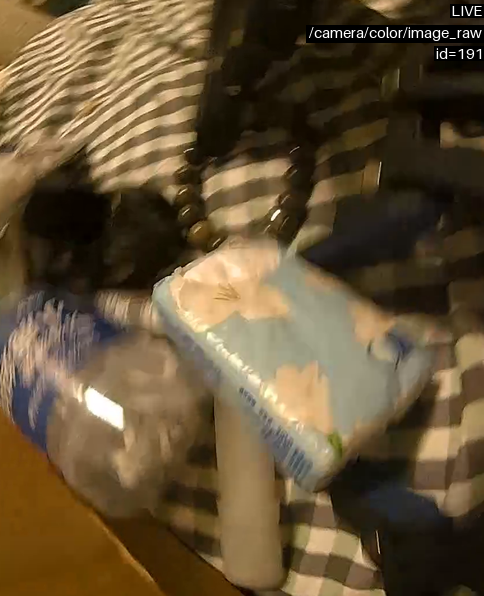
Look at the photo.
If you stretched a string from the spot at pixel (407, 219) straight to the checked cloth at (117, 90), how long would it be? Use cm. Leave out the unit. 25.9
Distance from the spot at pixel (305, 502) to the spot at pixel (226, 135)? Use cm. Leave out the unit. 15.7
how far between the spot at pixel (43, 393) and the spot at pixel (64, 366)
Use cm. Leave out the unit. 1.2
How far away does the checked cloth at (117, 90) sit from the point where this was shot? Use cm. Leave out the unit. 23.6
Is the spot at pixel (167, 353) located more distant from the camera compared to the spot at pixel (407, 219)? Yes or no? Yes
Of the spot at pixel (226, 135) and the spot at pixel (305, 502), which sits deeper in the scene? spot at pixel (226, 135)
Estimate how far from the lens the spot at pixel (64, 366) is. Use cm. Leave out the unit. 10.1
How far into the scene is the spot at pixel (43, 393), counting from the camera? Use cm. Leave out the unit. 9.9
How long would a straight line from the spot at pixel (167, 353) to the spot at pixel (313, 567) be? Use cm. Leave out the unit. 9.1
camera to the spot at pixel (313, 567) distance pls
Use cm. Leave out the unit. 9.5
